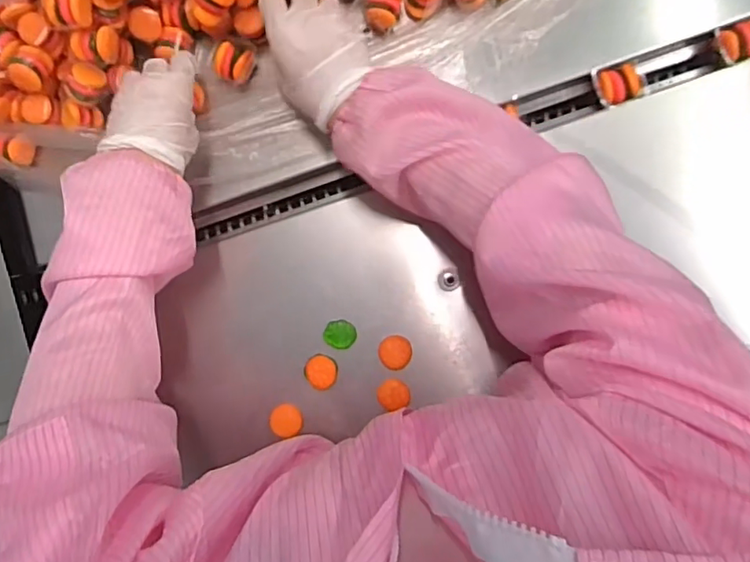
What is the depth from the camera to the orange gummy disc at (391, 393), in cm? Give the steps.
Edges: (376, 395), (410, 395)
True size across the line of sight ~ 3.0 cm
Size in the image = 410 - 376 = 34 px
Focal length ~ 560 px
Distance from the camera = focal length * true size / size in the image = 560 * 3.0 / 34 = 49.4 cm
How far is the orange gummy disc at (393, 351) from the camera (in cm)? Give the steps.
Edges: (395, 335), (395, 370)
True size across the line of sight ~ 3.2 cm
Size in the image = 370 - 335 = 35 px
Distance from the camera = focal length * true size / size in the image = 560 * 3.2 / 35 = 51.2 cm
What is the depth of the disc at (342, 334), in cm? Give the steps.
Edges: (322, 334), (357, 334)
True size across the line of sight ~ 3.1 cm
Size in the image = 357 - 322 = 35 px
Distance from the camera = focal length * true size / size in the image = 560 * 3.1 / 35 = 49.6 cm
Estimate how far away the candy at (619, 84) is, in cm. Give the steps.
Edges: (597, 92), (643, 79)
True size across the line of sight ~ 4.2 cm
Size in the image = sqrt((643 - 597)**2 + (92 - 79)**2) = 48 px
Distance from the camera = focal length * true size / size in the image = 560 * 4.2 / 48 = 49.0 cm
